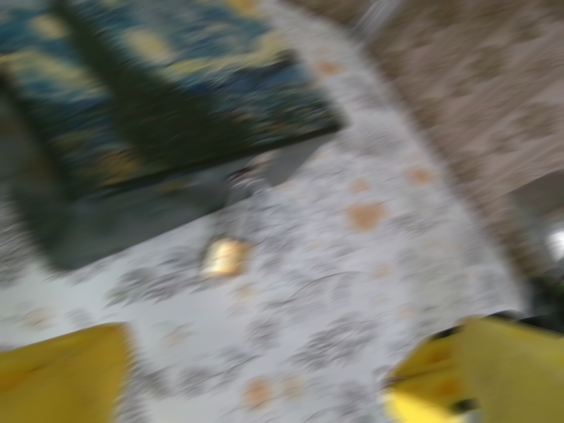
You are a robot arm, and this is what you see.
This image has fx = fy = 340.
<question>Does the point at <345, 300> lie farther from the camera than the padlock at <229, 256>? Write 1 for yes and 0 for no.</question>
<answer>1</answer>
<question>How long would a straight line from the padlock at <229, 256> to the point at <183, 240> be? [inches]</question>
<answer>Taking depth into account, the padlock at <229, 256> and the point at <183, 240> are 1.5 inches apart.</answer>
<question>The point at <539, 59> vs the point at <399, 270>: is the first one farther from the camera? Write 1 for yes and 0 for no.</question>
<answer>1</answer>
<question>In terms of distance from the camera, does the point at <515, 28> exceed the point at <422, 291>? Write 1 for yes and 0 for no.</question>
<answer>1</answer>
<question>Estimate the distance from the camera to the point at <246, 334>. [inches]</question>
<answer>The point at <246, 334> sits 9.5 inches from the camera.</answer>
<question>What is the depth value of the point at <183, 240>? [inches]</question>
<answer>Measured from the camera, the point at <183, 240> is 10.0 inches away.</answer>
